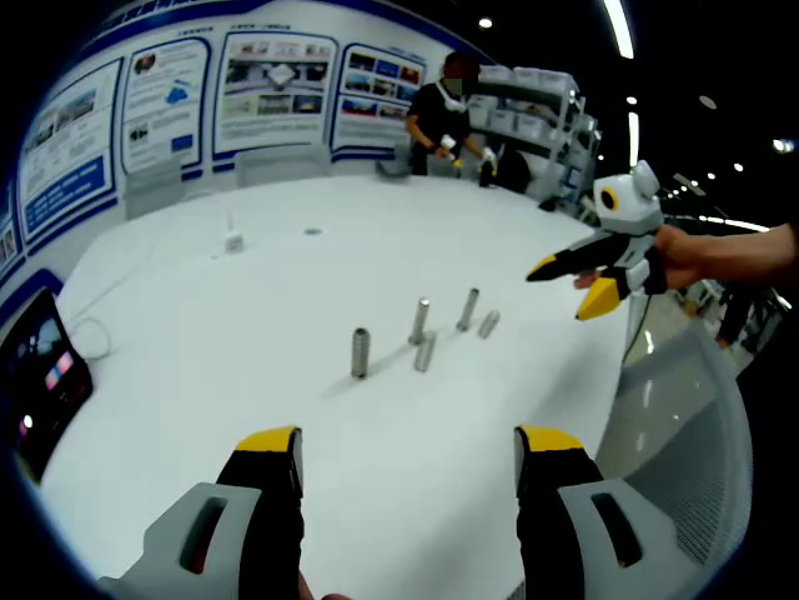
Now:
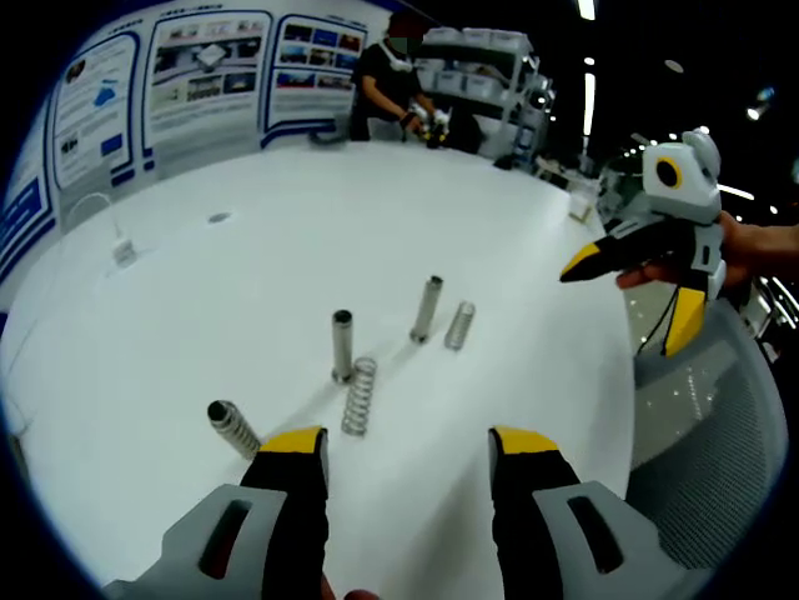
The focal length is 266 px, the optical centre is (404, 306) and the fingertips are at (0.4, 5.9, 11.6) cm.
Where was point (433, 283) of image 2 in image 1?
[473, 292]
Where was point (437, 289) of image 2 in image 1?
[475, 297]
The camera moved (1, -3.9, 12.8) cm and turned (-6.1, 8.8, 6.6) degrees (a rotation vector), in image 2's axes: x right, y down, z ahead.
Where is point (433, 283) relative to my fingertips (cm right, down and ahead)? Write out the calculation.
Match in image 1: (473, 292)
Lens distortion: too large to triangulate
Estimated depth ≈ 18.1 cm
Right of the camera = (x - centre x) · depth / focal length = (433 - 404) · 18.1 / 266 = 2.0 cm
Down from the camera = (y - centre y) · depth / focal length = (283 - 306) · 18.1 / 266 = -1.6 cm
From the fingertips = (right, down, depth) - fingertips = (2.0, -1.6, 18.1) - (0.4, 5.9, 11.6) = (1.6, -7.5, 6.5) cm
Would closing now pinch that exact spot? no
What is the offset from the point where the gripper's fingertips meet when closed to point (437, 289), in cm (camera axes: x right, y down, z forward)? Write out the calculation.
Match in image 1: (475, 297)
Lens distortion: small
With the camera's turn undone = (475, 297) rotated by (6.1, -8.8, -6.6) degrees = (430, 263)
Shift in y = 263 - 289 = -26 px
Pixels from centre = 263 - 306 = -43 px
Depth = (focal length · move down - pixels from centre · move ahead) / shift = (266 · (-3.9) - (-43) · 12.8) / (-26) = (-1037.4 - (-550.4)) / (-26) = -487 / (-26) = 18.7 cm
Right of the camera = (x - centre x) · depth / focal length = (437 - 404) · 18.7 / 266 = 2.3 cm
Down from the camera = (y - centre y) · depth / focal length = (289 - 306) · 18.7 / 266 = -1.2 cm
From the fingertips = (right, down, depth) - fingertips = (2.3, -1.2, 18.7) - (0.4, 5.9, 11.6) = (1.9, -7.1, 7.1) cm
Would closing now pinch that exact spot? no
